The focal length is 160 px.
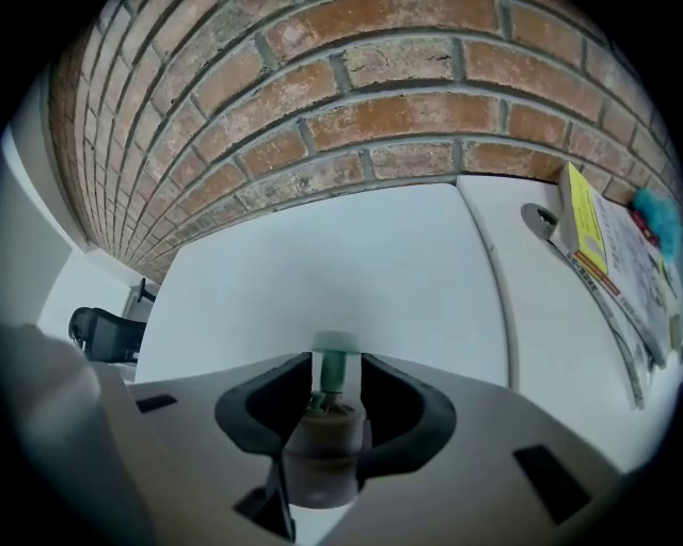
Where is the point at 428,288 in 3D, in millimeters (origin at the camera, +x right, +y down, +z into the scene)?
(85, 9, 138)

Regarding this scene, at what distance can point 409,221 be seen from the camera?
17.8cm

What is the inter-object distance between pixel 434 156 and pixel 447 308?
190mm

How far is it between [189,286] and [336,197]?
37.7 centimetres

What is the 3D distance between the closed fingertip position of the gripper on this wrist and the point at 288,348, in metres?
0.071

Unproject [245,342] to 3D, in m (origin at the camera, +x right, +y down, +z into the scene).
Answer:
(-0.115, 0.081, 0.181)

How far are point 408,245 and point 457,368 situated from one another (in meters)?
0.126

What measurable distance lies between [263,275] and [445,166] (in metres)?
0.298

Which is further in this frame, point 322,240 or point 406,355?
point 322,240

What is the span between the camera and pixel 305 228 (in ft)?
0.771

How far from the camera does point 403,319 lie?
0.441 ft

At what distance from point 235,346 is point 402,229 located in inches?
10.14

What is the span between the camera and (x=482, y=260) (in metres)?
0.126

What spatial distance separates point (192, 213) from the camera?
30.6 cm

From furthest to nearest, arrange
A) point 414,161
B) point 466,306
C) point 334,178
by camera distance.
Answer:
point 334,178 > point 414,161 > point 466,306

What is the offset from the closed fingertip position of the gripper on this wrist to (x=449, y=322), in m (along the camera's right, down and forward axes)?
(0.102, -0.016, 0.011)

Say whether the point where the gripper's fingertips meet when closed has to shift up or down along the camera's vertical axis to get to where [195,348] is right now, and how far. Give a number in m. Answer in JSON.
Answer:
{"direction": "down", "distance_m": 0.065}

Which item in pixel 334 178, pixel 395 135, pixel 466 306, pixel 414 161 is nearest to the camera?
pixel 466 306

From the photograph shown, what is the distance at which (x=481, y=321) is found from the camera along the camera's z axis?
0.106m

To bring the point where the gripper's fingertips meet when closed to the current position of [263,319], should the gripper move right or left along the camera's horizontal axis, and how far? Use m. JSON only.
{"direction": "left", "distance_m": 0.086}

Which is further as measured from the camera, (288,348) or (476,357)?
(288,348)

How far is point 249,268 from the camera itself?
24.2 cm

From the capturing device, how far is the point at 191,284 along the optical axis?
0.297 meters

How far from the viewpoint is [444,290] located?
13.1cm

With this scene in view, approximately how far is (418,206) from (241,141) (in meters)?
0.261

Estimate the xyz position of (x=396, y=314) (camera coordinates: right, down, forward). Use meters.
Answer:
(0.054, 0.032, 0.139)

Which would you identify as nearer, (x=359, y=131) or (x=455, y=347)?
(x=455, y=347)
